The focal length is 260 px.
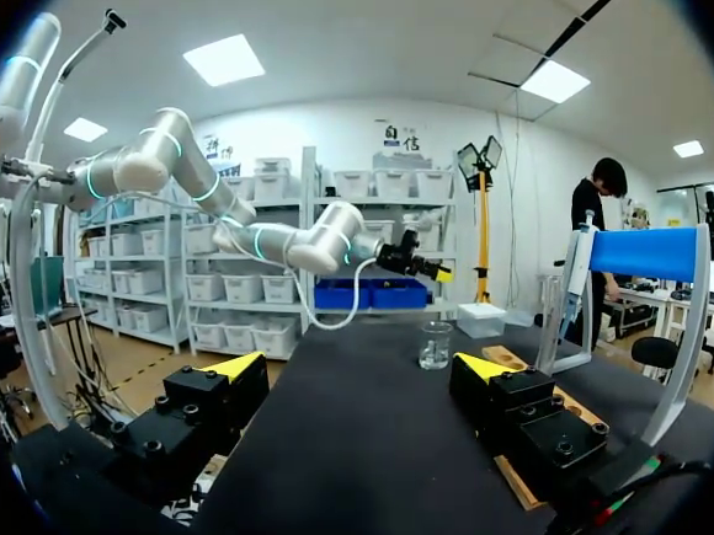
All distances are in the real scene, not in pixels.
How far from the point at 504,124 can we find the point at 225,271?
349.9cm

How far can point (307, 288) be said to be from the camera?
6.392ft

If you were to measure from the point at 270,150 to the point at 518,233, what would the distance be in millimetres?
2784

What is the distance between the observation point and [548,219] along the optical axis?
2.39 meters

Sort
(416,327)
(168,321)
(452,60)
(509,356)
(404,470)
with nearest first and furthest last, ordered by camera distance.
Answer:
(404,470), (509,356), (416,327), (452,60), (168,321)

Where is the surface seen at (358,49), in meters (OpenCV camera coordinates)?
(0.006, -1.809, 1.597)

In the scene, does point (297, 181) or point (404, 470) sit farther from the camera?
point (297, 181)

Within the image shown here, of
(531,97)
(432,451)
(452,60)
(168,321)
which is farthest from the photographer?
(168,321)

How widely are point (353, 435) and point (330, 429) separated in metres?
0.03

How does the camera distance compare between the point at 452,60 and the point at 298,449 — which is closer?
the point at 298,449

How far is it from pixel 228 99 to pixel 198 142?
2.111ft

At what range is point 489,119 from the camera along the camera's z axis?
2.33 metres

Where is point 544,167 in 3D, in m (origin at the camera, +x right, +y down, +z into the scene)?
(2.255, -1.198, 2.356)

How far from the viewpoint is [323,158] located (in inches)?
94.53

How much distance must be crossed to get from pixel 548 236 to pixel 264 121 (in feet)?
11.38

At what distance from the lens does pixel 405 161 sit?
7.831 feet

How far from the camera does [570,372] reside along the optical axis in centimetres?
34.2

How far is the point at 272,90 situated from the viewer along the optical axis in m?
2.13

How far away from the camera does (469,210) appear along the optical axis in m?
2.38

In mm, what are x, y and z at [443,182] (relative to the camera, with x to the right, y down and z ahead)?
(686, -673, 1903)

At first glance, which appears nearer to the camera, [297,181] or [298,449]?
[298,449]

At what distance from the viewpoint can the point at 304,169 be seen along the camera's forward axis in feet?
6.17

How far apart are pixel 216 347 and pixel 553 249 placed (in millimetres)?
3688
